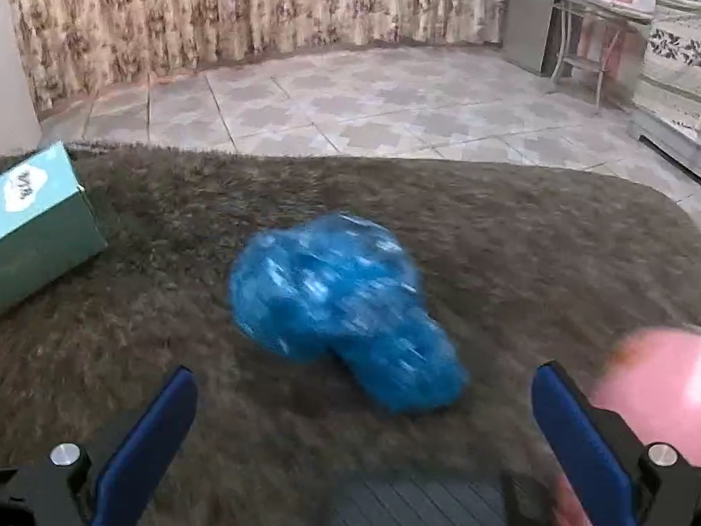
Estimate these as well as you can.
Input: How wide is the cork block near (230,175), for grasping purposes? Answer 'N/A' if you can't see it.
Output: N/A
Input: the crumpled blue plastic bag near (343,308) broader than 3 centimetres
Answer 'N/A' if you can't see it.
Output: Yep
